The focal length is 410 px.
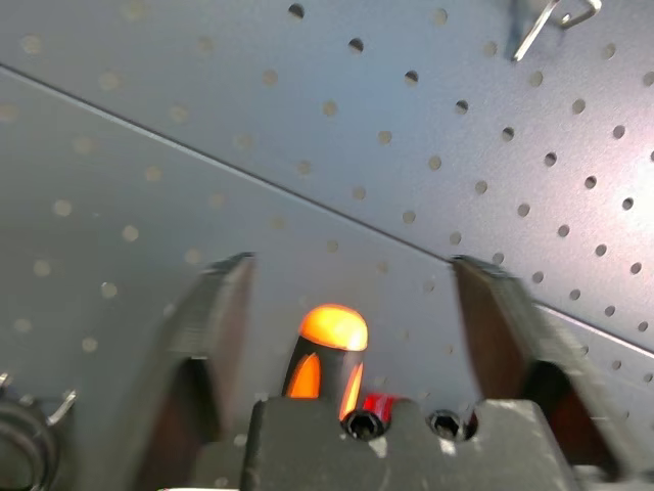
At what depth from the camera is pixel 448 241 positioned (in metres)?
0.175

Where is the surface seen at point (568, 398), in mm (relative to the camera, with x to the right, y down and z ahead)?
(48, 31, 78)

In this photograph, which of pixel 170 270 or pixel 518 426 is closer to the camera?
pixel 518 426

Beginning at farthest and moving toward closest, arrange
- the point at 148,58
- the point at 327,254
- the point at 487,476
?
the point at 327,254
the point at 148,58
the point at 487,476

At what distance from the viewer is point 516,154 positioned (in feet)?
0.563

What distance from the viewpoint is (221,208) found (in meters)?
0.153

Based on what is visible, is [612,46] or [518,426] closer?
[518,426]

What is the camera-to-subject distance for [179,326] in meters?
0.089

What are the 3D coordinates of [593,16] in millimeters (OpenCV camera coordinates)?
(110, -93, 163)

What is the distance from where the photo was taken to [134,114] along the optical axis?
0.461 ft

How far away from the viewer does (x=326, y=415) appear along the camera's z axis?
65mm

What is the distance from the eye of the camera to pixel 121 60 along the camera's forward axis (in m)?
0.136

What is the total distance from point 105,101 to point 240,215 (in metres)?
0.060

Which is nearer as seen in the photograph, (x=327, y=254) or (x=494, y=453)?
(x=494, y=453)

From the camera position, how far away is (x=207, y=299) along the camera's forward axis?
9.8 centimetres

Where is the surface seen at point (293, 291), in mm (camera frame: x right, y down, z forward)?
(-13, 20, 167)

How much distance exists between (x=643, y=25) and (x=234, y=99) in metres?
0.173

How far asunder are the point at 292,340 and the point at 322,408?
0.108 metres

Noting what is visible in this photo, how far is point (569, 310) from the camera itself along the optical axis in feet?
0.645

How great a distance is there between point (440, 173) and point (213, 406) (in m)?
0.126

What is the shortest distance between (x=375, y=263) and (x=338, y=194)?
34 mm

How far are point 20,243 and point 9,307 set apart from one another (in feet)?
0.083

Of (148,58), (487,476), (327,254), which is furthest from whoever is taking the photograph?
(327,254)
